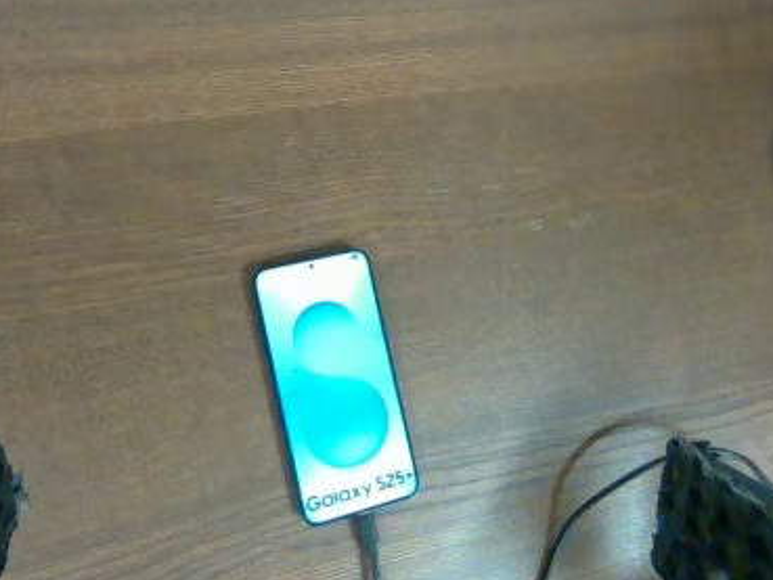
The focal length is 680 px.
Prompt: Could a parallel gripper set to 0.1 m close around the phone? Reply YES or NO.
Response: YES.

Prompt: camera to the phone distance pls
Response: Approx. 0.419 m.

